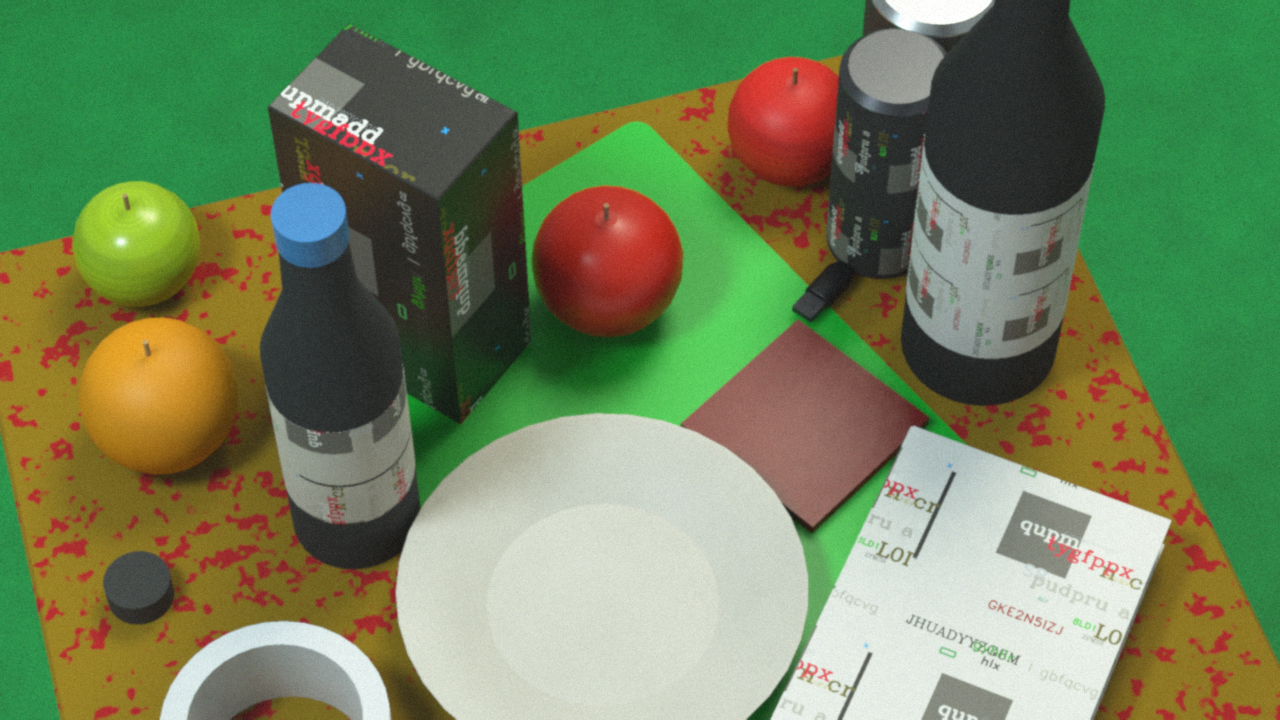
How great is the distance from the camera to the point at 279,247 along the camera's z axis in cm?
117.6

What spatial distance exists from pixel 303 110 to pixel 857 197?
278 mm

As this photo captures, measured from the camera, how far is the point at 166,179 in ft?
8.71

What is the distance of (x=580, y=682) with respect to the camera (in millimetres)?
1304

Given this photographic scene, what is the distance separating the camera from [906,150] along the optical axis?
1.35 meters

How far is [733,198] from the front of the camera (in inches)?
57.80

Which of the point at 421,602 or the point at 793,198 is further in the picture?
the point at 793,198

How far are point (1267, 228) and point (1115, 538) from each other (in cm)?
135.4

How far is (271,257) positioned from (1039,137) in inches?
16.32

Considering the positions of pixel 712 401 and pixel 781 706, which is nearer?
pixel 781 706

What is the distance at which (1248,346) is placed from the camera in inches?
100.17

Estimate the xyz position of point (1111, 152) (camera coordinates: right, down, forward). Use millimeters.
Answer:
(433, -191, 2669)

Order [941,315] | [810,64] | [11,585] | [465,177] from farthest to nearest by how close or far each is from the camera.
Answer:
[11,585], [810,64], [941,315], [465,177]

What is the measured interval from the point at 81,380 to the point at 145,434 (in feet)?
0.15

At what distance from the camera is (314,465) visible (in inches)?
50.11

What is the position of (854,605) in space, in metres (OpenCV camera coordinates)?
(0.096, 0.110, 1.305)

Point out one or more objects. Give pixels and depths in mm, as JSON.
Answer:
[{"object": "plate", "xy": [602, 578], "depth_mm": 1335}, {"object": "can", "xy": [879, 149], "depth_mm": 1352}]

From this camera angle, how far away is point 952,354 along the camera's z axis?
1.37 metres
